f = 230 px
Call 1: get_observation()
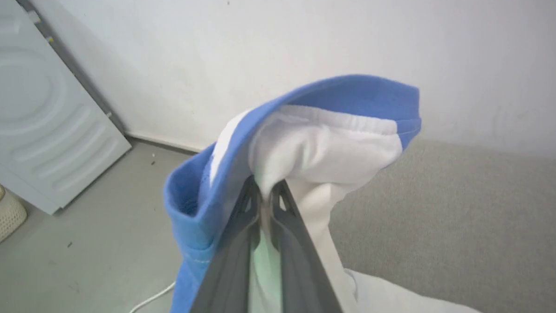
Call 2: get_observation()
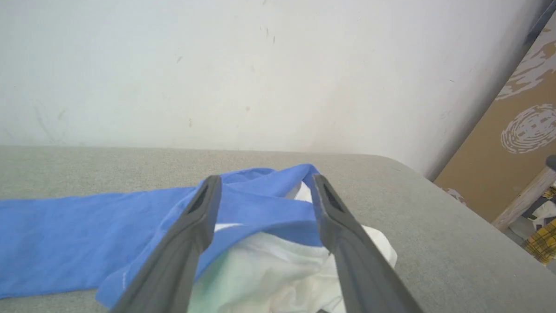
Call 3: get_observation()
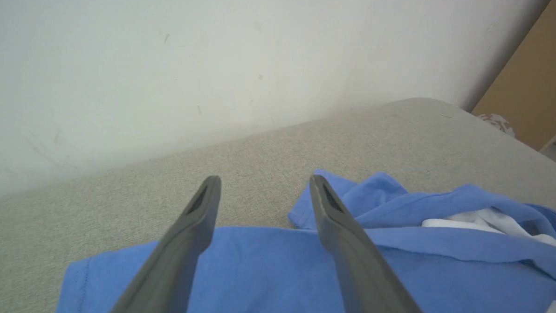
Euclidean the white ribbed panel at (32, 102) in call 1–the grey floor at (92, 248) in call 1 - 59.1 cm
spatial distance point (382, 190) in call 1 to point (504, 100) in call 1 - 28.9 cm
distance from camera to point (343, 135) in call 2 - 72.2 cm
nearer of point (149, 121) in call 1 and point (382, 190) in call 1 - point (382, 190) in call 1
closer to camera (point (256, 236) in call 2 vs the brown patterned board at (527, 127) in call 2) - point (256, 236) in call 2
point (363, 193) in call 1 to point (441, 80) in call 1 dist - 27.5 cm
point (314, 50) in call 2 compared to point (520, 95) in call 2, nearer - point (314, 50) in call 2
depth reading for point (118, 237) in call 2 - 20.5 cm
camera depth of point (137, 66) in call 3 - 34.8 cm
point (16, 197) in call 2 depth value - 21.9 cm
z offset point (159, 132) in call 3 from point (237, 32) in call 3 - 6.2 cm
